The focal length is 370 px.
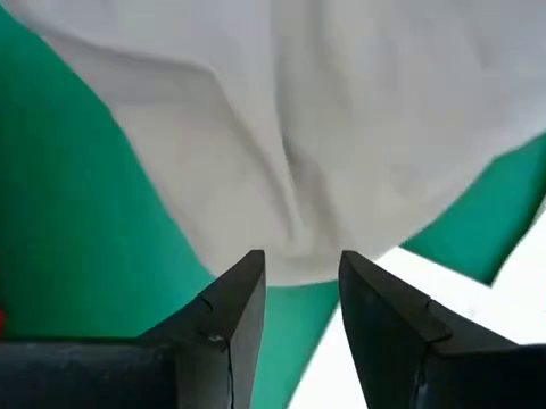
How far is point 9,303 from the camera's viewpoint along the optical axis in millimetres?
267

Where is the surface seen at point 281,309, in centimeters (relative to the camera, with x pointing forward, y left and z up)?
(23.6, -0.6, -6.8)

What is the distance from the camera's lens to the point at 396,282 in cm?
8.6

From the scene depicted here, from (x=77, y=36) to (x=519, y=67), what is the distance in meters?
0.294

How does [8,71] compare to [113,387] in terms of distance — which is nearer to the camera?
[113,387]

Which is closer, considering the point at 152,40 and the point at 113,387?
the point at 113,387

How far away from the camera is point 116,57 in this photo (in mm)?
260

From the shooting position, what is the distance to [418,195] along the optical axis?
22.3 centimetres

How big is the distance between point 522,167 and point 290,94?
0.146 m

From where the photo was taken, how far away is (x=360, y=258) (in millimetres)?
104

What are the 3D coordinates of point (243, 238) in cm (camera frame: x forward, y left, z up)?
(23.9, 1.9, -2.2)

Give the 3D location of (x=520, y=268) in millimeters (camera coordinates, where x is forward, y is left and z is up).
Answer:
(214, -144, -37)

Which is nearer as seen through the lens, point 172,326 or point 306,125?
point 172,326

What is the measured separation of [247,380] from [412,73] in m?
0.212

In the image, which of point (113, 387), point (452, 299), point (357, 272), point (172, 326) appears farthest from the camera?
point (452, 299)

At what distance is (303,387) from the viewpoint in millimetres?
233

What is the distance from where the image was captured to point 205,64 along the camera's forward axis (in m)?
0.249

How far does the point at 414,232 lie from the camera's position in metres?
0.222

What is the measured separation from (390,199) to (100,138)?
0.668ft

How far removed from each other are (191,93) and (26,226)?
0.158 metres

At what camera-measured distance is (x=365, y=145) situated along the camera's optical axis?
229 millimetres

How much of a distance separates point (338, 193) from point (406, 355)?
16.3cm

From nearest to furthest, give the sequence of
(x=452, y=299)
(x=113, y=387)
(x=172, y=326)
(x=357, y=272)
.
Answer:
(x=113, y=387), (x=172, y=326), (x=357, y=272), (x=452, y=299)
